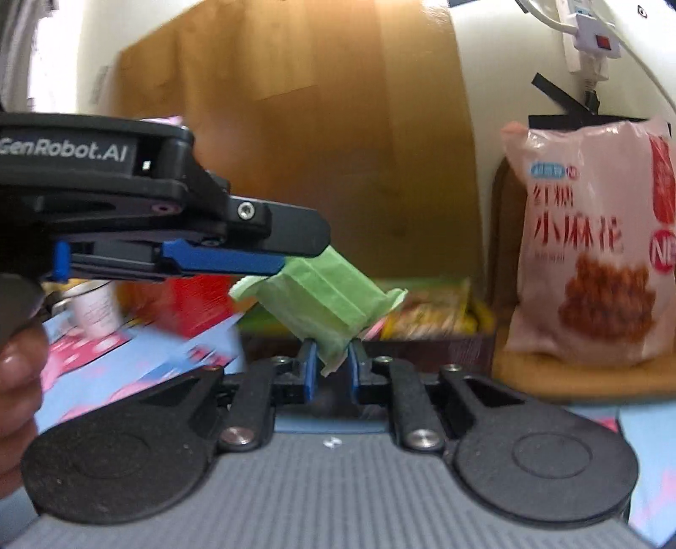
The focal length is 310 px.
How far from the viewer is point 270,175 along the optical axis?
1.327 feet

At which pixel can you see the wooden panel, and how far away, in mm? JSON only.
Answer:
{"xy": [295, 105], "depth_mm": 355}

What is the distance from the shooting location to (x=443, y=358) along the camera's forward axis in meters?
0.198

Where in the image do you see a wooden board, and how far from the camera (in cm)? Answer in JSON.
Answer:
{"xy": [562, 380], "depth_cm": 21.0}

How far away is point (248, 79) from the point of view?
37.0cm

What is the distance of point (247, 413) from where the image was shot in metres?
0.065

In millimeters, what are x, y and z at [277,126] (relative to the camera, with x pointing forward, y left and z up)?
(375, 68, 187)

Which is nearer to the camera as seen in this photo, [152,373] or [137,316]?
[152,373]

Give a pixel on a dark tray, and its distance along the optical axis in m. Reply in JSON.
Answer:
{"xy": [422, 342], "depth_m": 0.199}

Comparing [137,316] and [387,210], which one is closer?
[387,210]

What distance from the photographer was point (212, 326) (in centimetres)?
44.2

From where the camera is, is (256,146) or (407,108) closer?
(407,108)

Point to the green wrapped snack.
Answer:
(325,295)

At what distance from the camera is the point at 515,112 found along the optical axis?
0.276m

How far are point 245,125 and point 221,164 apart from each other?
0.074 meters

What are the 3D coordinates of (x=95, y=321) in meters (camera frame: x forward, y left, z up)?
(0.404, 0.382, -0.082)

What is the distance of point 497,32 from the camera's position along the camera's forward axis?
0.811ft

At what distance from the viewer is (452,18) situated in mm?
257

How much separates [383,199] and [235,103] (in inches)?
9.97

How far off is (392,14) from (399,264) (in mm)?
313

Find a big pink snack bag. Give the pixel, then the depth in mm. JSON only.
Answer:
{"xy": [592, 249], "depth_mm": 209}

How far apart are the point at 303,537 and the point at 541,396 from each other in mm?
260
